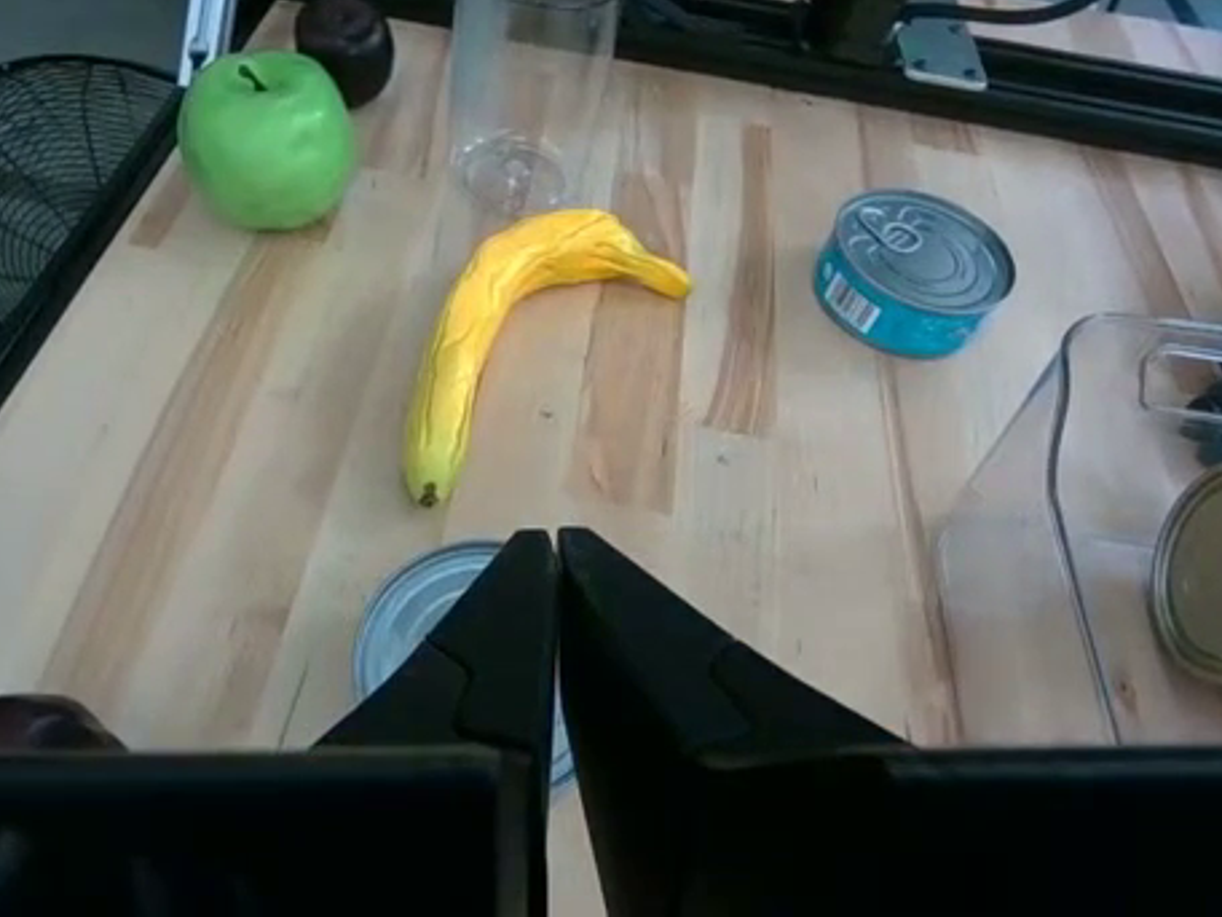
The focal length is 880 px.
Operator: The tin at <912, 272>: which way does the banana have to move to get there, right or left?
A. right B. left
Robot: A. right
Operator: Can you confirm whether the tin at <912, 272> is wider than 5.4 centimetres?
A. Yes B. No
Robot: A. Yes
